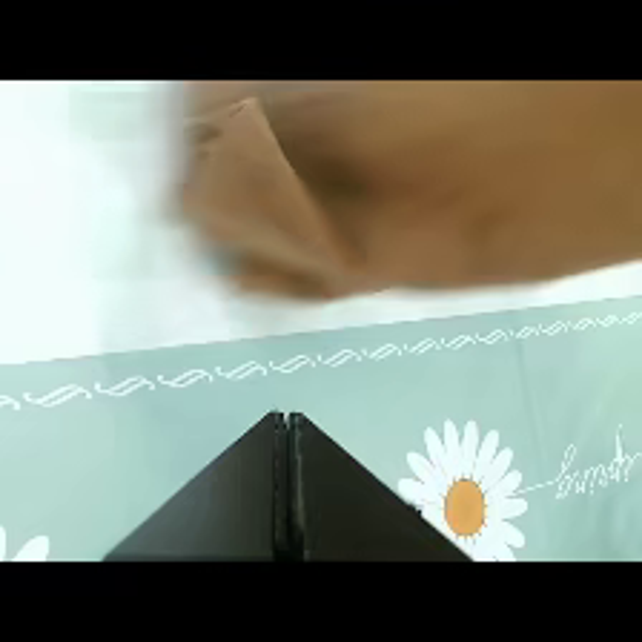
how much farther the spot at (245, 196) is than the spot at (35, 468) (mm) = 78
measured distance the spot at (371, 374) to the spot at (110, 267) (mm) = 179
sensor-to-spot at (371, 374) distance (mm) = 449
farther of the spot at (577, 419) and the spot at (110, 267) = spot at (577, 419)
the spot at (35, 477) depth from viewpoint (mm) = 339
the spot at (58, 104) camera distance (mm) = 368
